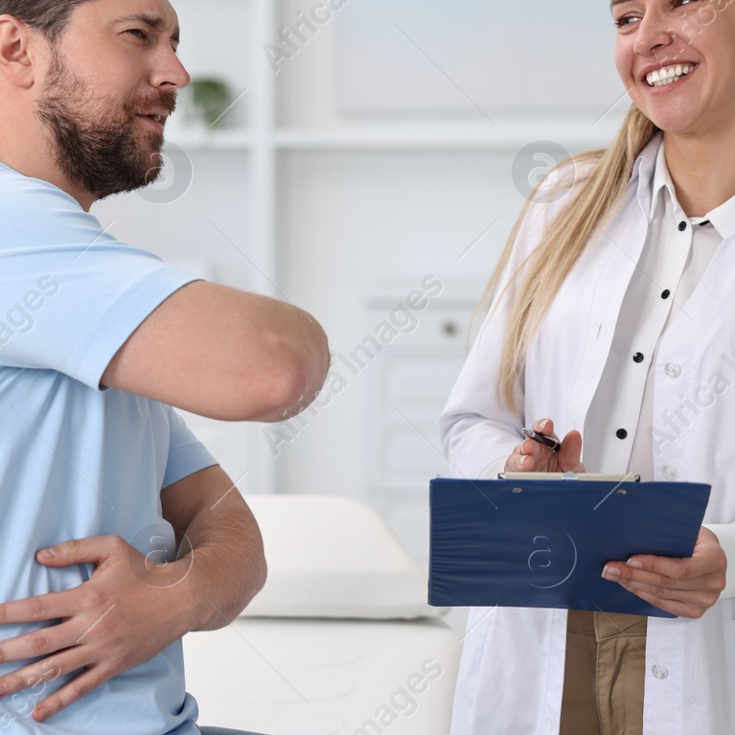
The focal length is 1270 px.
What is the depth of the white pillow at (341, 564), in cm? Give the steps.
Edges: (245, 608), (440, 612)
Physical size: about 35.6 cm
Size in pixels = sqrt((440 - 245)^2 + (612 - 608)^2) = 195 px
Distance = focal length * physical size / size in pixels = 1270 * 35.6 / 195 = 231.9 cm
